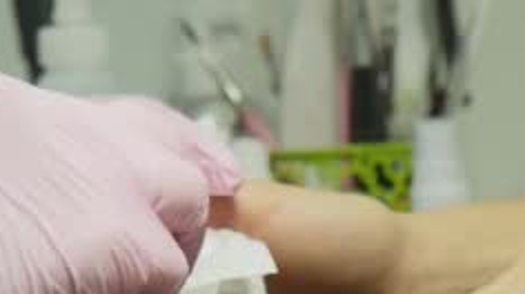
Input: Quick check: how far is the green object seen at (352, 170) from the white plastic bottle seen at (74, 41)? Answer in inches. Round it. Reply in plain English.
Output: Just about 6 in.
